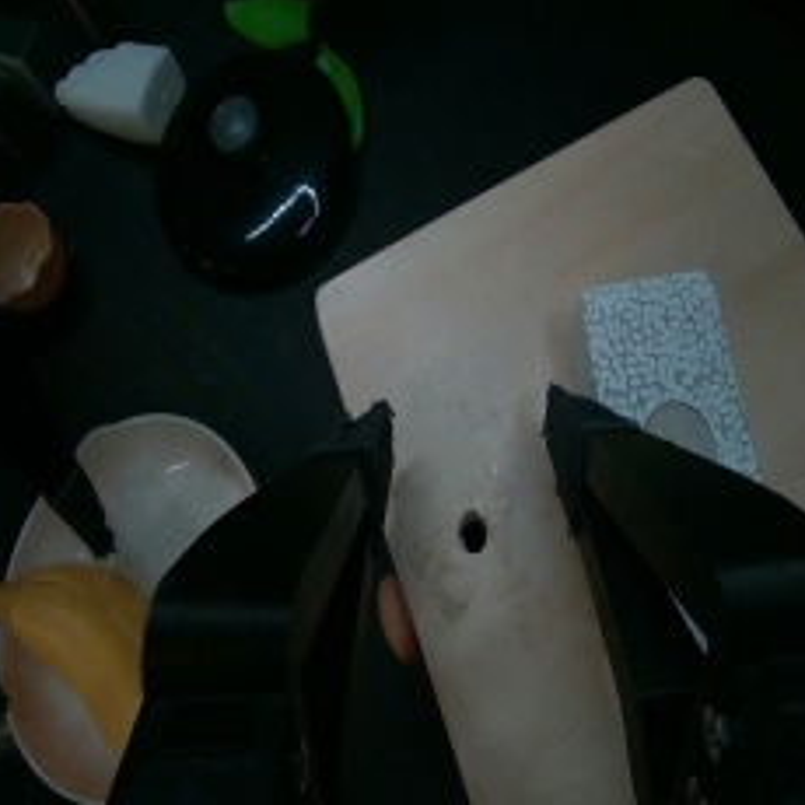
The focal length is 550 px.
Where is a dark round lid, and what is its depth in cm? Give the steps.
Pixel: (253, 183)
Edges: (159, 171), (351, 171)
Size in pixels = 351 - 159 = 192 px
Actual size: about 10.8 cm
Distance from the camera = focal length * actual size / size in pixels = 550 * 10.8 / 192 = 30.9 cm
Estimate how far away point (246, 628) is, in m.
0.070
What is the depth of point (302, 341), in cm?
28.3
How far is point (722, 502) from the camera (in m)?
0.085
